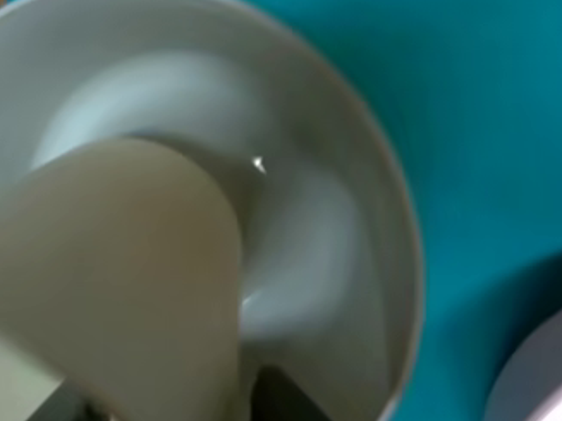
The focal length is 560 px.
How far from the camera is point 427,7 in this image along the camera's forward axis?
0.468 ft

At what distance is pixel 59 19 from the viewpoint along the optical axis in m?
0.124

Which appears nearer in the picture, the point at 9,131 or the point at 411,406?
the point at 9,131

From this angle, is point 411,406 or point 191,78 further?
point 411,406

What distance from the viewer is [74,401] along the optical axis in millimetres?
75

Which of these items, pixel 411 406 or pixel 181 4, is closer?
pixel 181 4

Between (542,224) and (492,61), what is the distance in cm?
4.2

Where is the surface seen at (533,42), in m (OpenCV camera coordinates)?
(0.058, -0.040, 0.142)

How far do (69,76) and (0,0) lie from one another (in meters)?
0.048

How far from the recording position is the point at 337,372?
0.140 m

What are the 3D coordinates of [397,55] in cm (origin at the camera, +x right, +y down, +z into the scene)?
(2.8, -3.9, 14.6)

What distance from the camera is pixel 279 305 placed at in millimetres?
151

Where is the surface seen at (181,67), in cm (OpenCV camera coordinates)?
(-2.6, -3.7, 14.0)

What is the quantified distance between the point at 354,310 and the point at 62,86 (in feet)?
0.308

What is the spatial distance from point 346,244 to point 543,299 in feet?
0.170

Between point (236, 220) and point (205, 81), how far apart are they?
3.7cm

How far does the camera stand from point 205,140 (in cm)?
14.5

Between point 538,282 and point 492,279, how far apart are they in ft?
0.034

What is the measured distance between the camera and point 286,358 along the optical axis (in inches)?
5.80

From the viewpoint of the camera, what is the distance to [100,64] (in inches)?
5.44

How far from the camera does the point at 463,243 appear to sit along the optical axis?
0.154m
